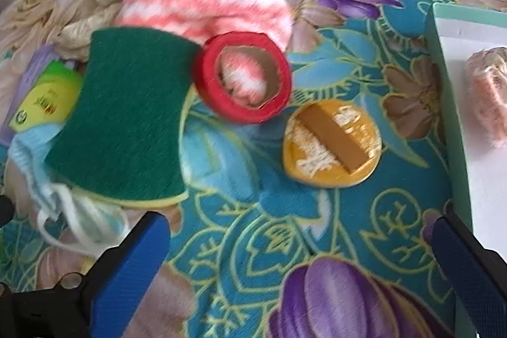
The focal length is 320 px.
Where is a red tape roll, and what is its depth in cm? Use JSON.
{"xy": [211, 90], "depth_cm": 15.3}
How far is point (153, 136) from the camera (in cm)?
14.2
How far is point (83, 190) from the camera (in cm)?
12.2
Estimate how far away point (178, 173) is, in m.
0.14
